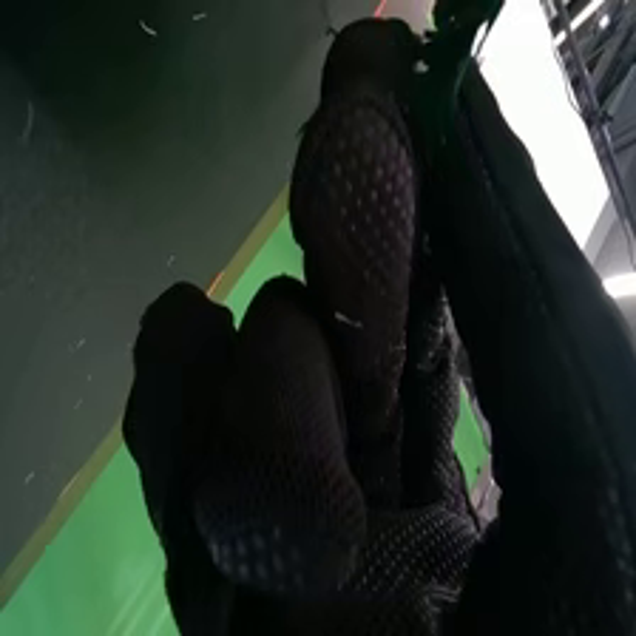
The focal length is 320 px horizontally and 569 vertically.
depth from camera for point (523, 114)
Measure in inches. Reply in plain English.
The camera is separated from point (523, 114) by 95 in.

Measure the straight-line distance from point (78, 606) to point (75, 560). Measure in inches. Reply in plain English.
The Euclidean distance from point (78, 606) to point (75, 560) measures 3 in.

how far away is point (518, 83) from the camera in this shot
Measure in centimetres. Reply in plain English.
The range from the camera to point (518, 83) is 238 cm.

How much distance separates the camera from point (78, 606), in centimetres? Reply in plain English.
The range from the camera to point (78, 606) is 104 cm.

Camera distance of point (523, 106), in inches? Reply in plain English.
From where the picture was taken, point (523, 106) is about 95 in away.

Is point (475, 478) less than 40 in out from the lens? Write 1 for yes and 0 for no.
0

